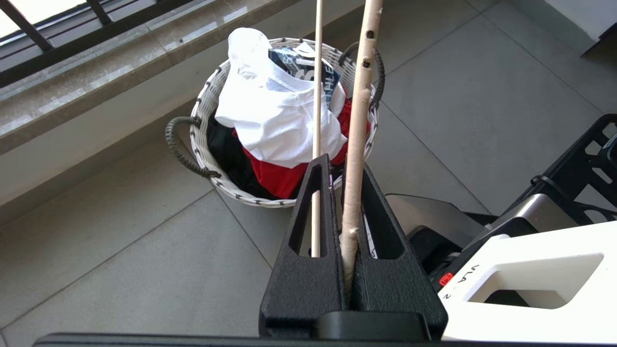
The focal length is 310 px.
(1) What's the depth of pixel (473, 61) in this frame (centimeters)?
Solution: about 111.0 cm
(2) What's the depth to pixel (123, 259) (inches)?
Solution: about 32.3 in
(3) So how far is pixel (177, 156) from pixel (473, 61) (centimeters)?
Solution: about 106.0 cm
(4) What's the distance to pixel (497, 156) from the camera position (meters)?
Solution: about 0.988 m
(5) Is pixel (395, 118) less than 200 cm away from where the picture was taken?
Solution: yes
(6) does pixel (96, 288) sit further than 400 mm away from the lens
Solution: yes
